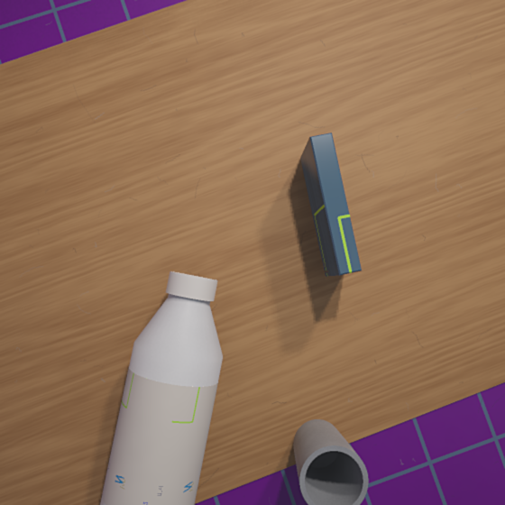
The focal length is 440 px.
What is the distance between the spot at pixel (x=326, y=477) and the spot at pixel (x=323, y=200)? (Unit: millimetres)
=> 172
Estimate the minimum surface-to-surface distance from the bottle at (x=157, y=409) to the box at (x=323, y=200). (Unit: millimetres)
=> 71
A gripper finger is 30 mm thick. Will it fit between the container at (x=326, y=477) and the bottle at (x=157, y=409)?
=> Yes.
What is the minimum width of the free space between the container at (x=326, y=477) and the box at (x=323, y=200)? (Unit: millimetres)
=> 93
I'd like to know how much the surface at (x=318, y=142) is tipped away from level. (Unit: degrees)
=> 0
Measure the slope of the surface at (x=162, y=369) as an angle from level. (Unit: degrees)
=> 8
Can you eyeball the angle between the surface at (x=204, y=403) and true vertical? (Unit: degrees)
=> 35
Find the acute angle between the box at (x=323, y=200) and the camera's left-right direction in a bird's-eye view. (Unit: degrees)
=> 79
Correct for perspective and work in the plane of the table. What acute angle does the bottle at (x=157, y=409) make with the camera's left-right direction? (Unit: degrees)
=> 79
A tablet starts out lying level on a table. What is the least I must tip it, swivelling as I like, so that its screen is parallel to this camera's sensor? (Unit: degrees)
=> 4
